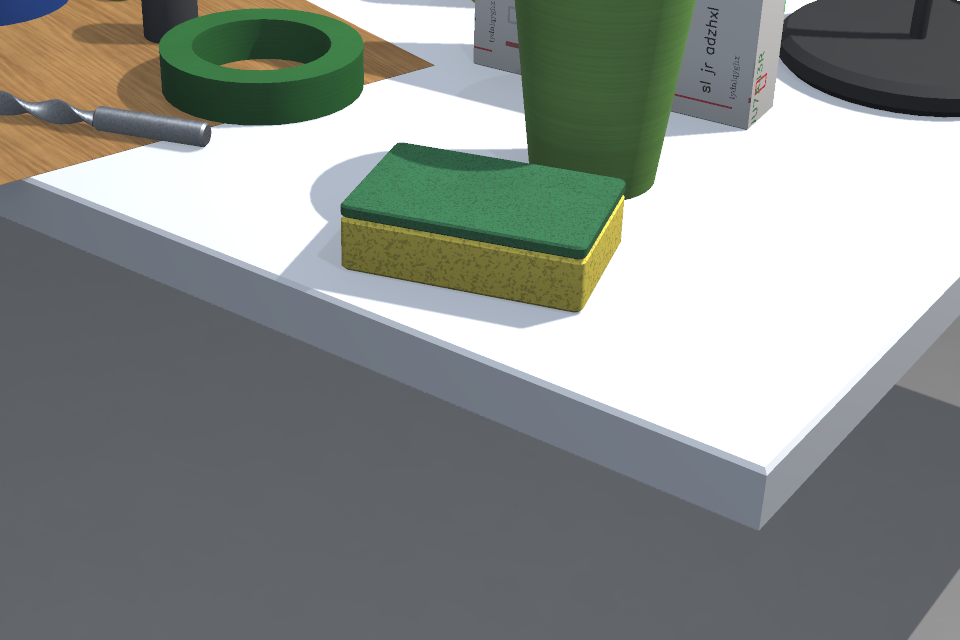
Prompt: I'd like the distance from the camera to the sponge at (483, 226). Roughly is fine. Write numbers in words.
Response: seven hundred twenty-three millimetres

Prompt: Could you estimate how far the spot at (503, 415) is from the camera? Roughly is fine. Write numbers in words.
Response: six hundred ninety-nine millimetres

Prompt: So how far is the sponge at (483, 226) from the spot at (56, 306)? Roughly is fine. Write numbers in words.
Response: one thousand five hundred ninety-three millimetres

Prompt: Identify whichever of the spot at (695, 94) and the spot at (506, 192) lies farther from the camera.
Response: the spot at (695, 94)

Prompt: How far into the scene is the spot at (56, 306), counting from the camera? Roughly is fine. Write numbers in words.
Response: two thousand two hundred fourteen millimetres

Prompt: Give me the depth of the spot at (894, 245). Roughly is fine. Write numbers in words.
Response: seven hundred ninety millimetres

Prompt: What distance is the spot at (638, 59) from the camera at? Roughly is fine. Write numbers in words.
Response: seven hundred seventy-four millimetres

